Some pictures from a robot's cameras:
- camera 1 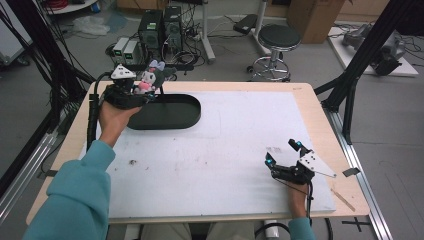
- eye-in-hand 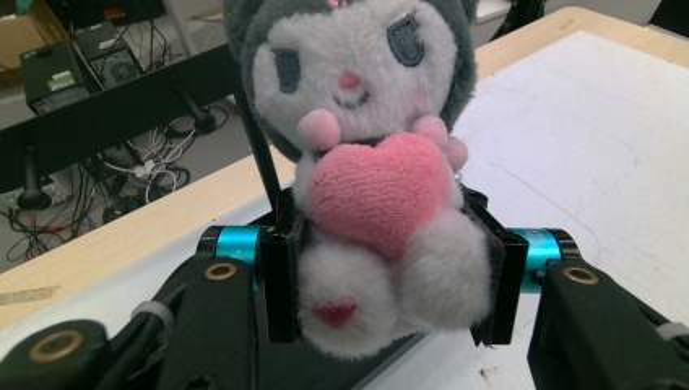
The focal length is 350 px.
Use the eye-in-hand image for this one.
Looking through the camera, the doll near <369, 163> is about 7.5 cm away.
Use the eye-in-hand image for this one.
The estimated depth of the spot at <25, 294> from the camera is 33.1 cm.
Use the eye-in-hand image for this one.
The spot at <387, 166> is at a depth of 7.4 cm.
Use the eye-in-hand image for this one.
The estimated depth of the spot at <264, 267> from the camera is 7.8 cm.
